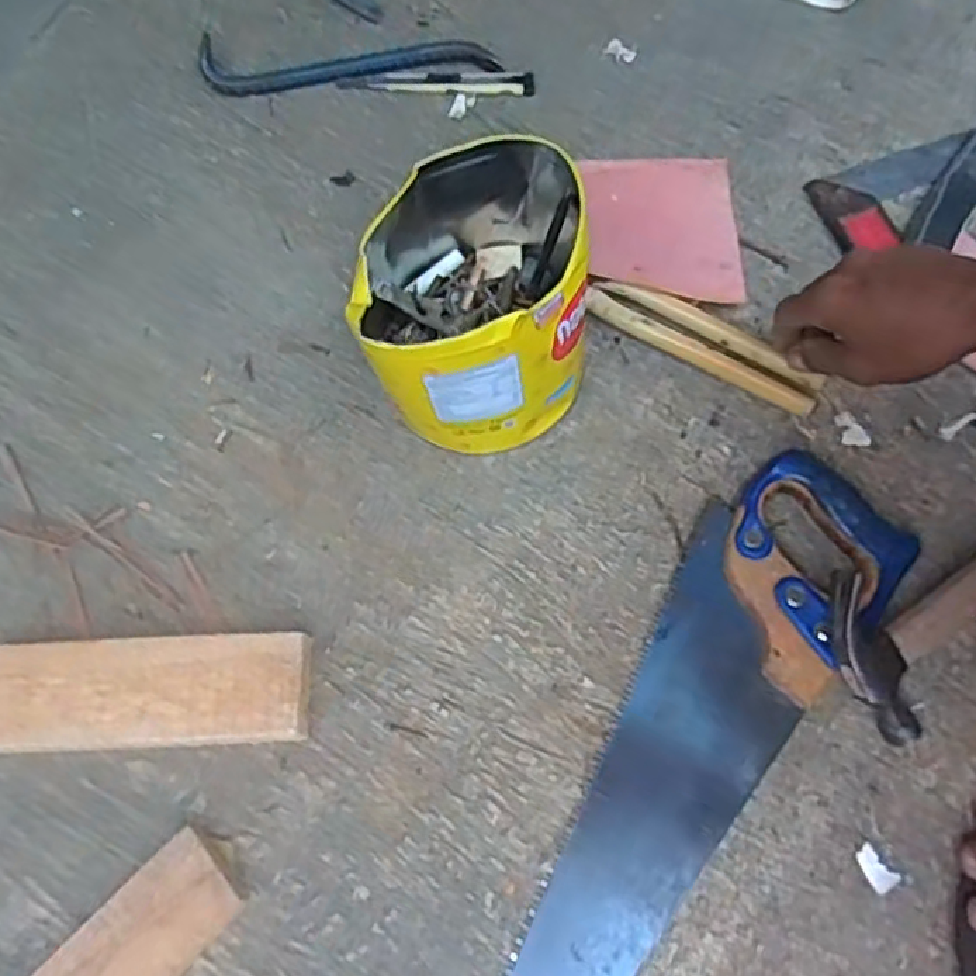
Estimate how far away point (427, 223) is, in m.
0.506
